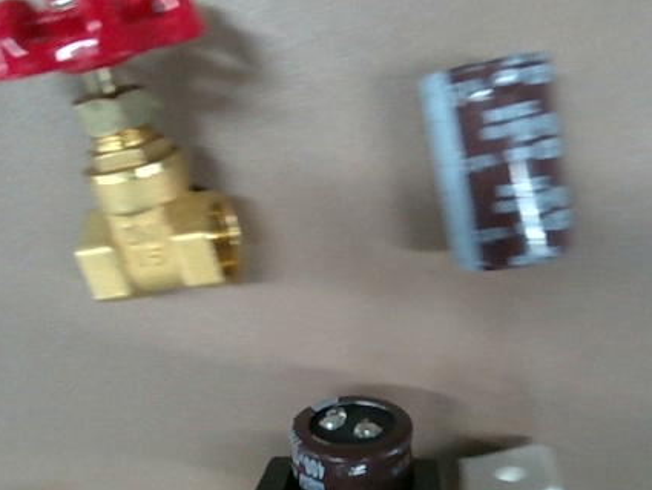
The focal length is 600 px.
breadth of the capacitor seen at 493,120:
3 cm
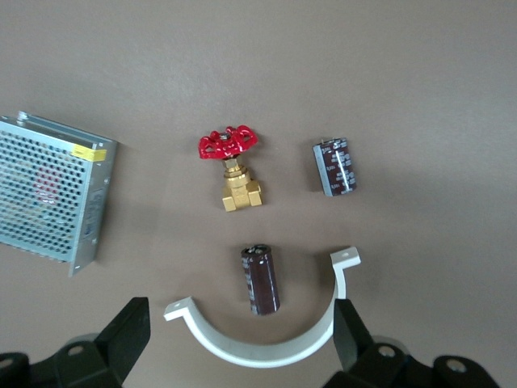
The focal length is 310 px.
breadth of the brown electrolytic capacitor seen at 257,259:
3 cm
